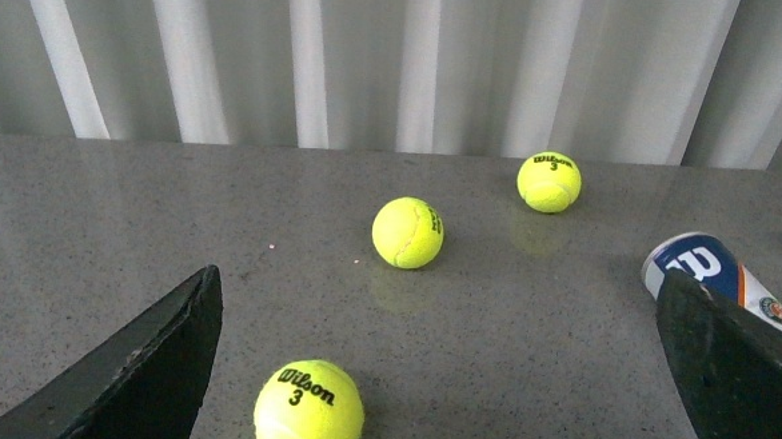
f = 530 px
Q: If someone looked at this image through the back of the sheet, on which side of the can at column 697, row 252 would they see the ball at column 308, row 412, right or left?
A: right
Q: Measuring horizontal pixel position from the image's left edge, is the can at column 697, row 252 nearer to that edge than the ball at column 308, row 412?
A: no
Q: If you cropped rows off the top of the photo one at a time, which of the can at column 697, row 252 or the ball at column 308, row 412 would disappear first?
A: the can
